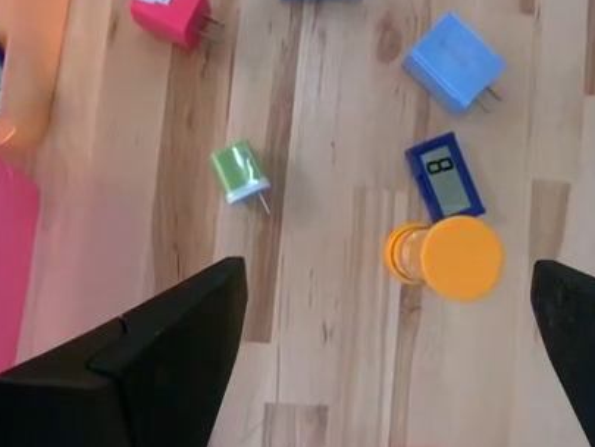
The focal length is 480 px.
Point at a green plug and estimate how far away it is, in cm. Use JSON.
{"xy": [234, 171], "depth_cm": 30.2}
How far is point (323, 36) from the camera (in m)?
0.344
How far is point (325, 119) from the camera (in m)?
0.340
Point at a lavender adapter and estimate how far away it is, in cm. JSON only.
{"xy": [454, 61], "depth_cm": 32.6}
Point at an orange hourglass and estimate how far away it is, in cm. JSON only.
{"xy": [444, 256], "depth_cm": 24.4}
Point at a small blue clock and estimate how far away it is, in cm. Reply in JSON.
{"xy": [447, 178], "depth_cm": 33.7}
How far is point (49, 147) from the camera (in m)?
0.317
